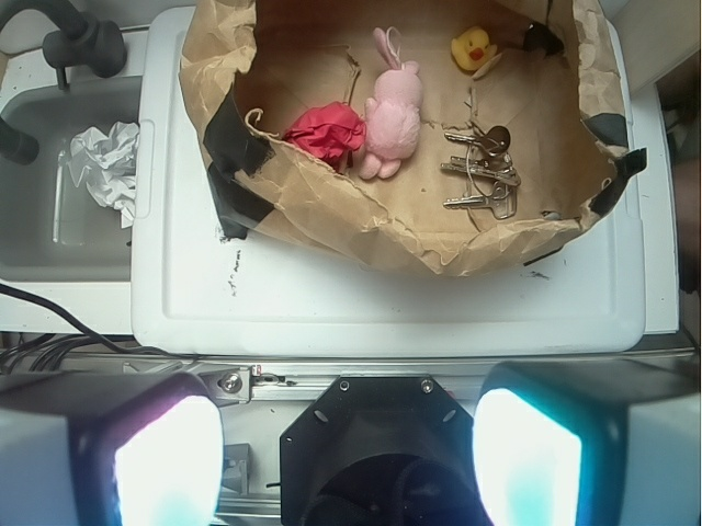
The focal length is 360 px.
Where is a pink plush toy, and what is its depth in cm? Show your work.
Location: (393, 109)
Edge pixels: (367, 102), (419, 106)
Apparent size = sqrt((419 - 367)**2 + (106 - 102)**2) = 52 px
Actual size ~ 3.8 cm
Depth = focal length * actual size / apparent size = 360 * 3.8 / 52 = 26.3 cm
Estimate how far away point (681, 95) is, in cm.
28.2
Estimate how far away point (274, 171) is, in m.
0.17
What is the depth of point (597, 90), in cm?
17.9
